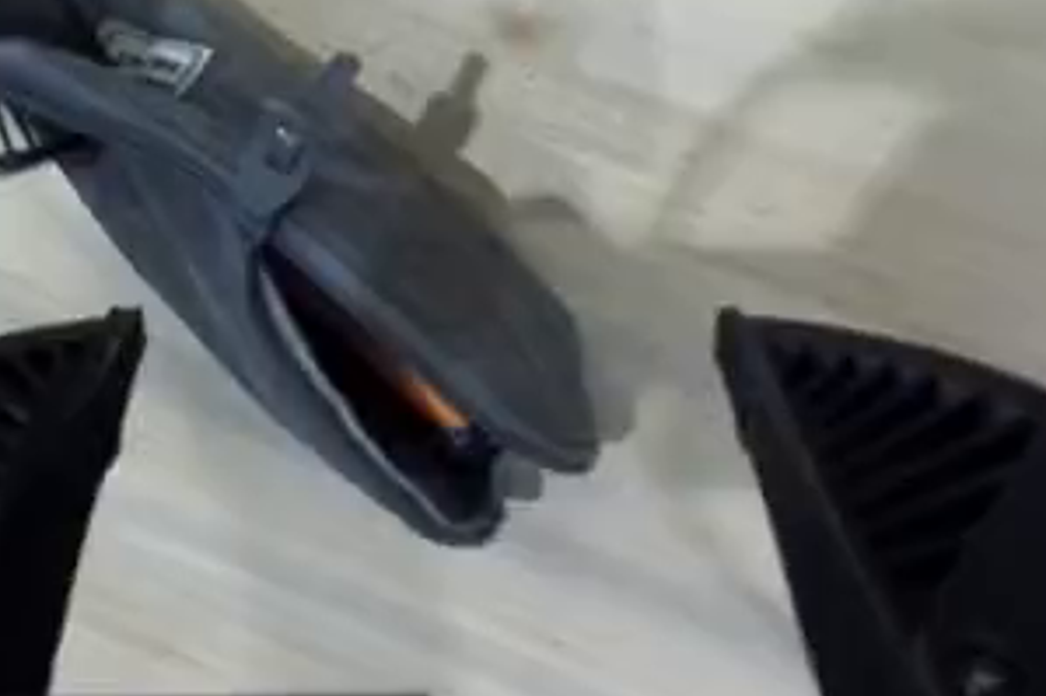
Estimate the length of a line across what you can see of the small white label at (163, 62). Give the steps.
Physical span ≈ 3.0 cm
Edges: (98, 44), (199, 73)
Span in pixels = √((199 − 98)² + (73 − 44)²) = 105 px
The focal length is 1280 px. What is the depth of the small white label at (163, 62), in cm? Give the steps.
Depth = focal length × physical span / span in pixels = 1280 × 3.0 / 105 = 36.6 cm
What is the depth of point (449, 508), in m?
0.353
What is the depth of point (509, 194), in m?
0.417
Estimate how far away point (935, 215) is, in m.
0.381
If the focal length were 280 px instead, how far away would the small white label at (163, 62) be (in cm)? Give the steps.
Depth = focal length × physical span / span in pixels = 280 × 3.0 / 105 = 8.0 cm
